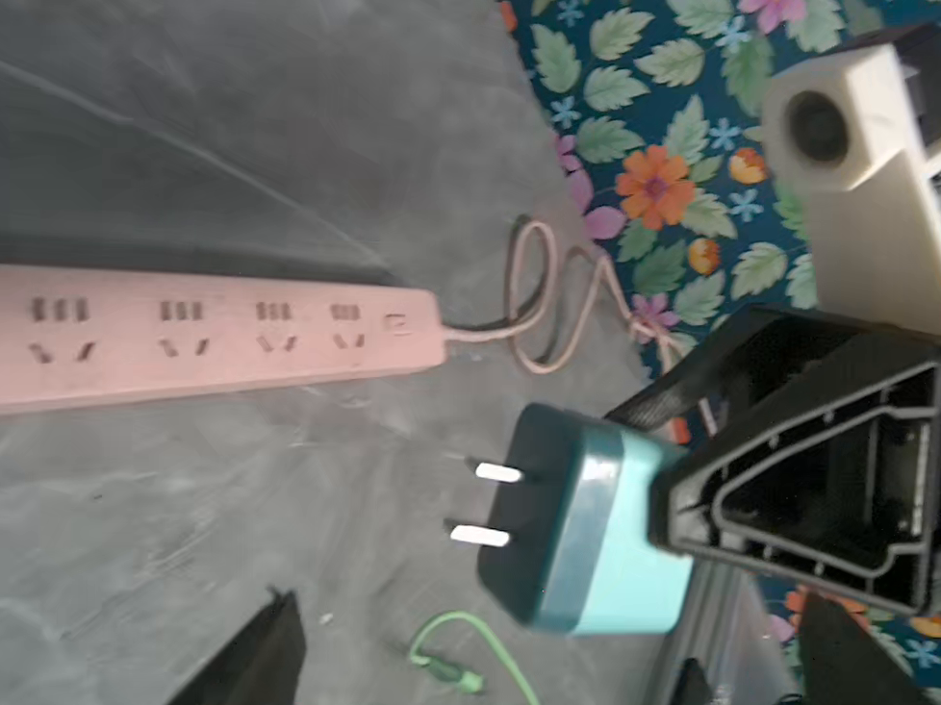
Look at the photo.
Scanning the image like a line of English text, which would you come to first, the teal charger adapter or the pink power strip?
The pink power strip.
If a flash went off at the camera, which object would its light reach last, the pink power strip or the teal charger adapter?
The pink power strip.
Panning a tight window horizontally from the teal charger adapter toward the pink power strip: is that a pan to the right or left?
Left.
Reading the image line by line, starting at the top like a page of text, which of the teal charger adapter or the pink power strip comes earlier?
The pink power strip.
